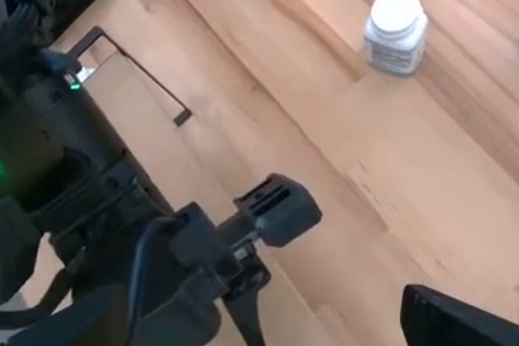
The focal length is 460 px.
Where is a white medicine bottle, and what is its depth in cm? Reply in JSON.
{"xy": [397, 20], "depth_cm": 38.4}
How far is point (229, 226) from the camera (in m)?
0.231
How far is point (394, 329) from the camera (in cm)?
42.8
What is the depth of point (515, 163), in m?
0.413
